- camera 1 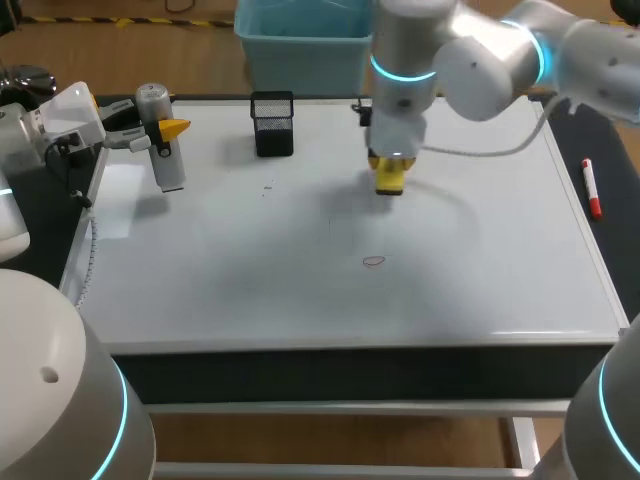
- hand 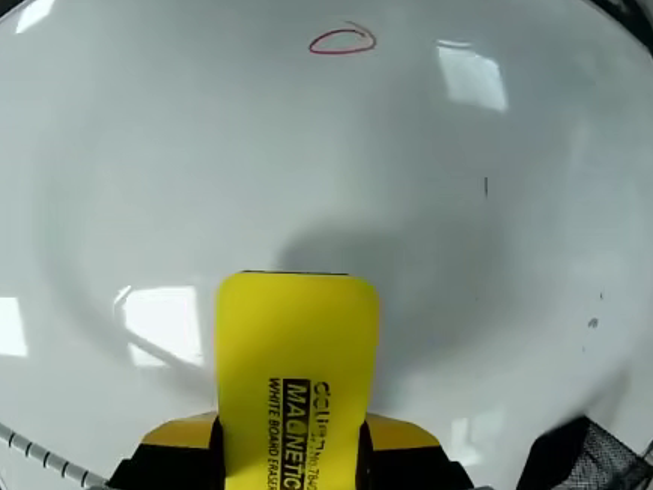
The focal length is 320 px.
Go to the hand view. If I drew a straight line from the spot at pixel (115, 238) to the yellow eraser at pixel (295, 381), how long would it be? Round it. 5 inches
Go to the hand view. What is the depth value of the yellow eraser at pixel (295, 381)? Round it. 3 inches
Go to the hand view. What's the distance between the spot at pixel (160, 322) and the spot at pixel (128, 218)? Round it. 2 inches
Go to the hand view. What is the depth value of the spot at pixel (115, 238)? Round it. 5 inches
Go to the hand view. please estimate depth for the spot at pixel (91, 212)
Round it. 5 inches
